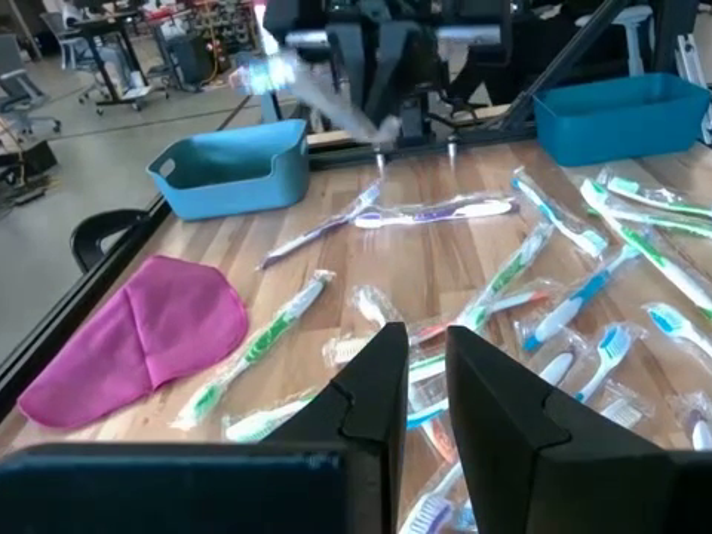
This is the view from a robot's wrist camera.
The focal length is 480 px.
From the camera's viewpoint, the farther of the spot at [196, 153] and the spot at [15, 404] is the spot at [196, 153].
The distance from the camera to the spot at [114, 117] is 5.367 meters.
In this image, the depth of the spot at [246, 324] is roughly 0.449 meters.
In this image, the depth of the spot at [279, 214] is roughly 0.640 meters.
